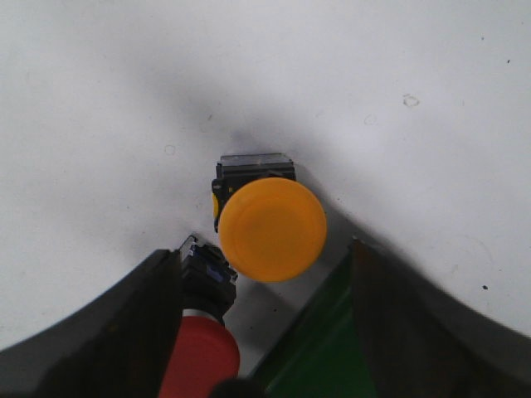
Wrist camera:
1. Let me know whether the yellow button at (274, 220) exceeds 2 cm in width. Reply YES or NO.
YES
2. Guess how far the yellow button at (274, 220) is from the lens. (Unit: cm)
That's 14.3 cm.
